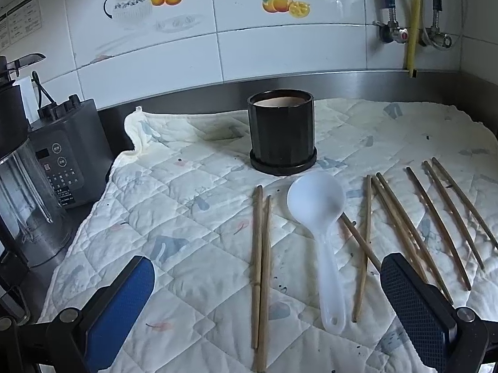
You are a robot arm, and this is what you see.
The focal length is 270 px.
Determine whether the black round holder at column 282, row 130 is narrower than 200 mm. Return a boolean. true
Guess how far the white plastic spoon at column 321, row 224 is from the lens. roughly 320 mm
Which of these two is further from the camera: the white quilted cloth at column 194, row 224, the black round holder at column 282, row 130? the black round holder
